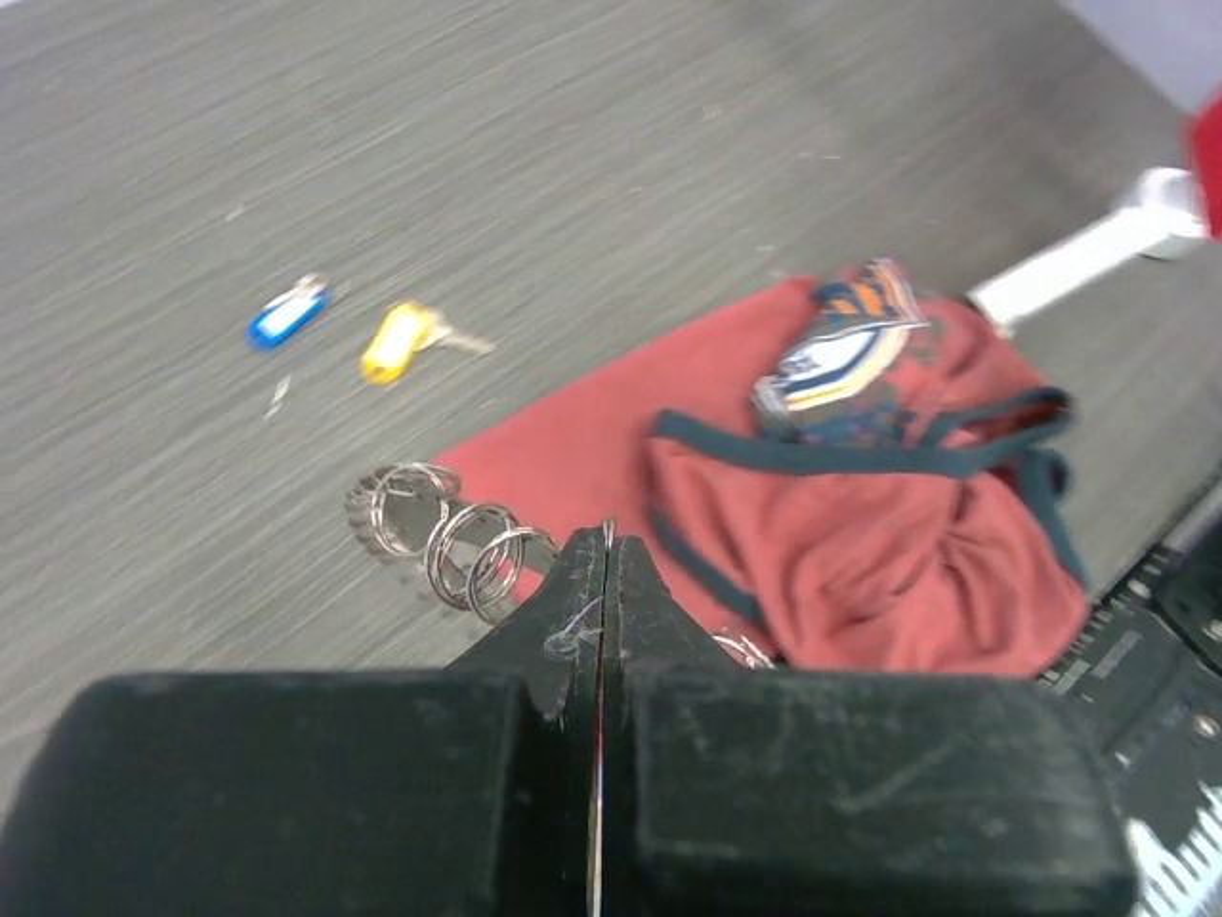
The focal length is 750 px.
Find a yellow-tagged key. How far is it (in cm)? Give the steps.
Location: (409, 325)
Opposite edges: (376, 383), (422, 306)
Apparent size = √((422 − 376)² + (383 − 306)²) = 90 px
Physical size ≈ 5.2 cm
Distance from the camera = focal length × physical size ÷ apparent size = 750 × 5.2 ÷ 90 = 43.3 cm
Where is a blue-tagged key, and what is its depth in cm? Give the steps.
Location: (294, 306)
Opposite edges: (253, 342), (326, 281)
Apparent size = √((326 − 253)² + (342 − 281)²) = 95 px
Physical size ≈ 5.4 cm
Distance from the camera = focal length × physical size ÷ apparent size = 750 × 5.4 ÷ 95 = 42.6 cm
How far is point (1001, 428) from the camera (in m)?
0.43
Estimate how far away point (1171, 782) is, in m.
0.40
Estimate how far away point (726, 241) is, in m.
0.48
